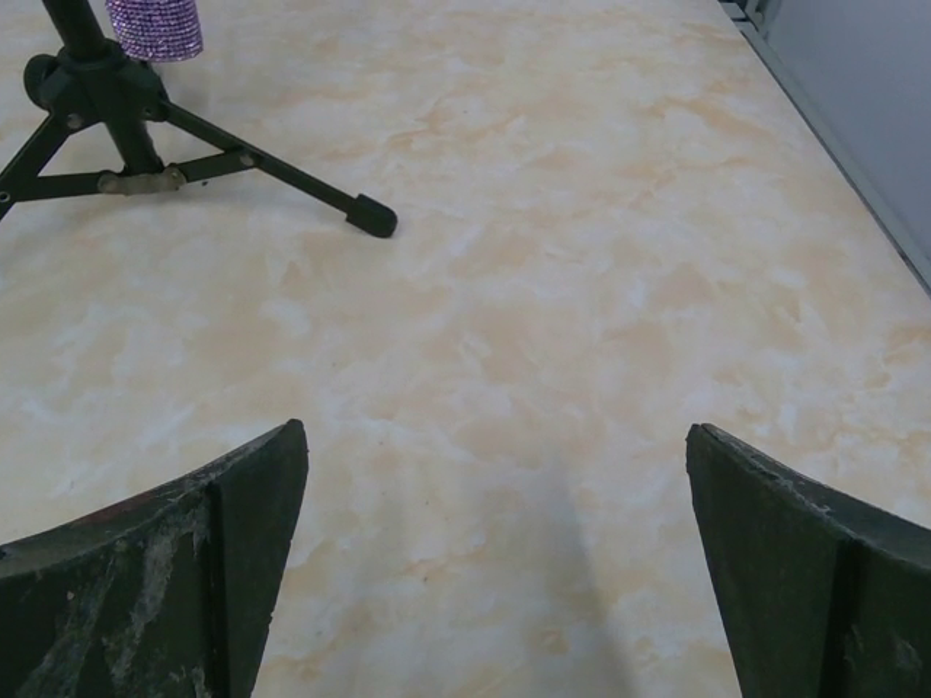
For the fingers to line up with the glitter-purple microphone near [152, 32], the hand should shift 6 in to the left.
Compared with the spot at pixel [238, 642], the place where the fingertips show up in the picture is higher.
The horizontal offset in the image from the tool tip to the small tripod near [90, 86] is 6 in to the left.
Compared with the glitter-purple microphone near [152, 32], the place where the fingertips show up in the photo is lower.
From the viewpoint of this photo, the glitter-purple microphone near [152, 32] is 11 in away.
